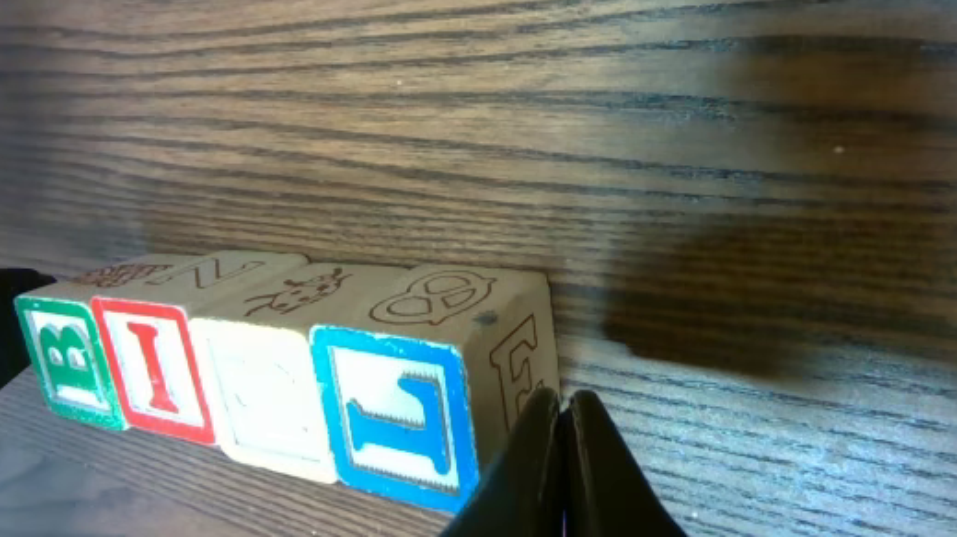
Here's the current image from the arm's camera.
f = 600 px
How far must you still advance to be level with the green-edged block? Tell me briefly. 31 millimeters.
Left or right of the claw is the green-edged block? Tell me briefly. Hmm, left.
